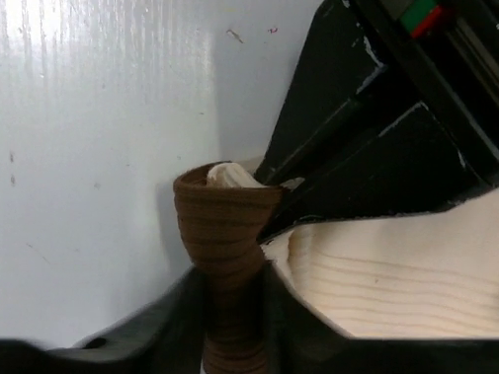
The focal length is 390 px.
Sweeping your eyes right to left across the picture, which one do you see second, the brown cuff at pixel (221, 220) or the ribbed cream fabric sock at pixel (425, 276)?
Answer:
the brown cuff
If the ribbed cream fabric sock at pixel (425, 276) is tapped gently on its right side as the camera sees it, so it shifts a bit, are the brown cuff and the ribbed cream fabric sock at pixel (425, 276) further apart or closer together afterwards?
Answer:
closer together
